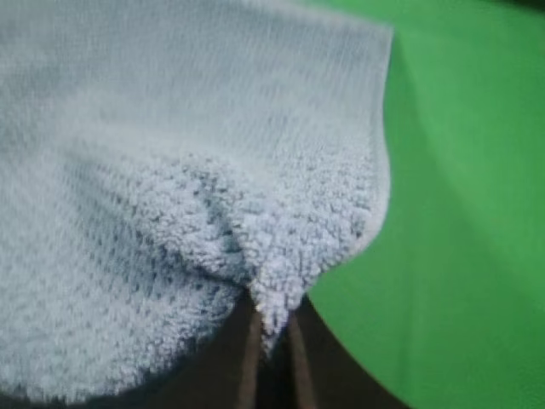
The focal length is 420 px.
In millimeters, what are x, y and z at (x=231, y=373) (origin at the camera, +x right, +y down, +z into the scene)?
(-7, 32, 76)

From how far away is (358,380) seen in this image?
0.248ft

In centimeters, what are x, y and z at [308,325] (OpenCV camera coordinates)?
(0.8, 2.9, 9.4)

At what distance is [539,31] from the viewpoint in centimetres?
39.5

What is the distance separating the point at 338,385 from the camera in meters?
0.072

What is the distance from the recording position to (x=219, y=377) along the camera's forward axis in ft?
0.244

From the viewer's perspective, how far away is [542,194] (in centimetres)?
35.4

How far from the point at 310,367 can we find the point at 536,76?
0.407m

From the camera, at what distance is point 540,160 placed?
365 mm

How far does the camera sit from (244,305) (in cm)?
10.3

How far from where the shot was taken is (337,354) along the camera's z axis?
0.277ft
